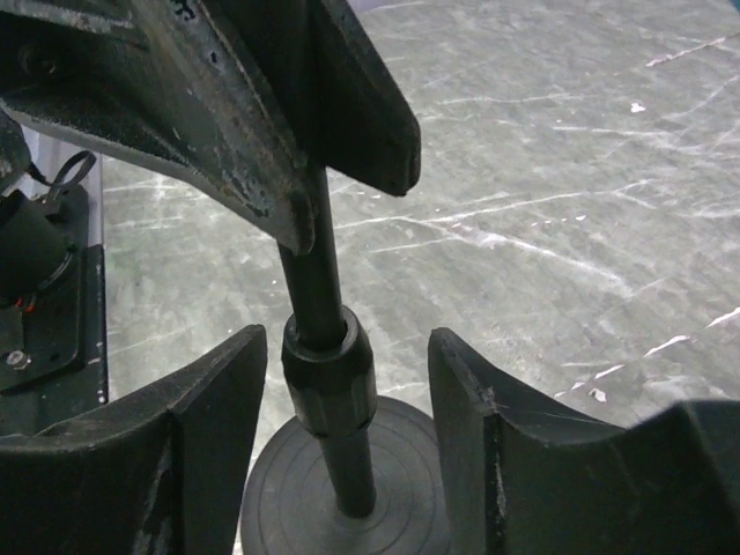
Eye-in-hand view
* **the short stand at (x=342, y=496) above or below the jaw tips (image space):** Below.
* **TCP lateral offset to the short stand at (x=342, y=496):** 0.004 meters left.
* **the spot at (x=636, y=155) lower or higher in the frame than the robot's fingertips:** Higher.
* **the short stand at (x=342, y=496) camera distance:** 0.205 meters.
